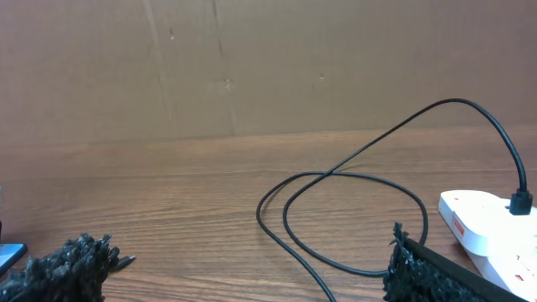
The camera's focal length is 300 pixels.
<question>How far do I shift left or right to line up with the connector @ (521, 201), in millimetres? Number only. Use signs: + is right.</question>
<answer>238</answer>
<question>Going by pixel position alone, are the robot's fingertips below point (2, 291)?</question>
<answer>no</answer>
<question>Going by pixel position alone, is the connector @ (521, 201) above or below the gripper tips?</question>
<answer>above</answer>
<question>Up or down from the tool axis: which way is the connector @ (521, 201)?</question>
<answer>down</answer>
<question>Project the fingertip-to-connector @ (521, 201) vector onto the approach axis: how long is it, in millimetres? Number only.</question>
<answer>144</answer>
